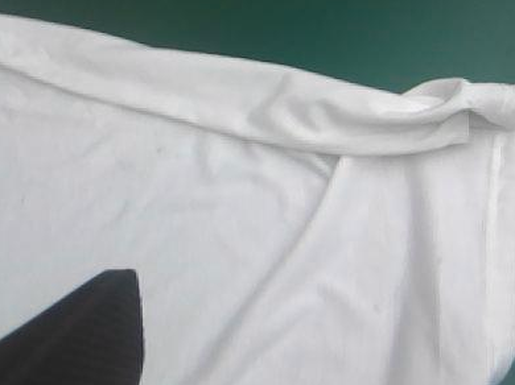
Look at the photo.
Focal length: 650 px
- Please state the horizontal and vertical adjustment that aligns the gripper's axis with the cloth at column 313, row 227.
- Left by 2.3 cm; down by 12.1 cm.
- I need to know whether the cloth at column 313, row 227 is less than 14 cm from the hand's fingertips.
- No.
